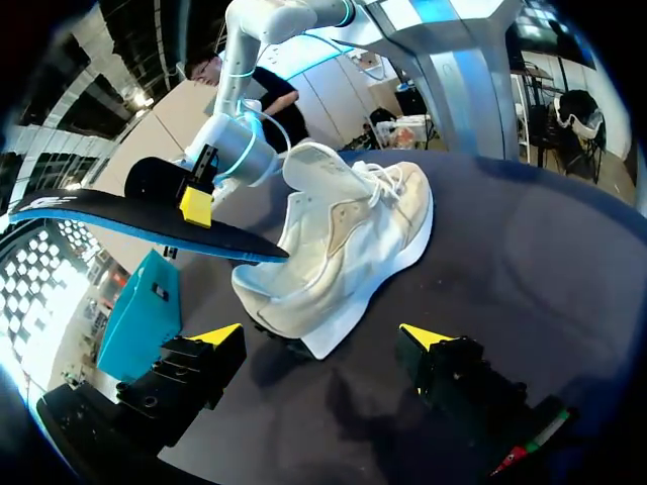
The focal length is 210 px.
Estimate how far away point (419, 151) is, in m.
0.394
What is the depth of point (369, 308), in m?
0.226
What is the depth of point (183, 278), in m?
0.588
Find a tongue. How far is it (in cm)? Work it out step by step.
Position in the image: (315, 171)
Edge pixels: (287, 158), (371, 191)
Apparent size = √((371 - 287)² + (191 - 158)²) = 90 px
True size ≈ 8.5 cm
Distance from the camera = focal length · true size / apparent size = 210 · 8.5 / 90 = 19.8 cm
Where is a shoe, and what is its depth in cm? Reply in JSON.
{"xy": [358, 221], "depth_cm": 18.5}
